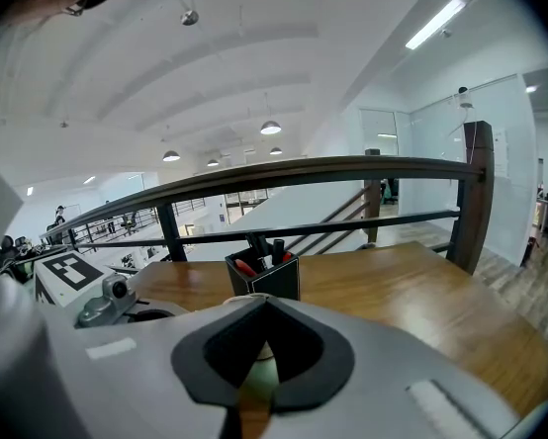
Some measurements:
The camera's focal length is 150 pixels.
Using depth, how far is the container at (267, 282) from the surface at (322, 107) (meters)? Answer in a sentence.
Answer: The direct distance between the container at (267, 282) and the surface at (322, 107) works out to 4.0 meters.
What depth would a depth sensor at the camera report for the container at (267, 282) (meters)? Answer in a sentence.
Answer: From the viewpoint of this photo, the container at (267, 282) is 0.2 meters away.
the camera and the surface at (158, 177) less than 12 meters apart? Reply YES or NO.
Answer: YES
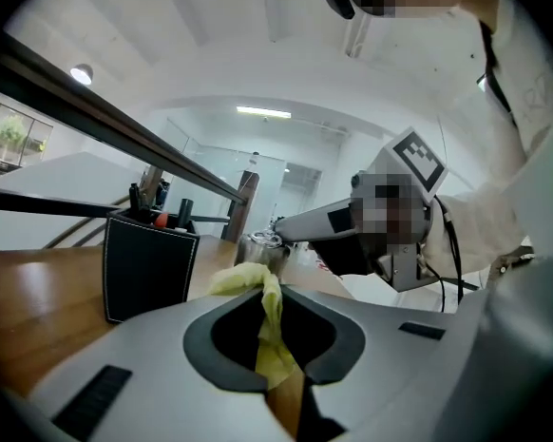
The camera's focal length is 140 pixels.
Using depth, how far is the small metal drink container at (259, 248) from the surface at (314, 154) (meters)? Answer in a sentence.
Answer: The direct distance between the small metal drink container at (259, 248) and the surface at (314, 154) works out to 3.7 meters.
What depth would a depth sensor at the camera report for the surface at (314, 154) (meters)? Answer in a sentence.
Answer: From the viewpoint of this photo, the surface at (314, 154) is 3.3 meters away.
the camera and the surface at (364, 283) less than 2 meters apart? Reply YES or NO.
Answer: YES
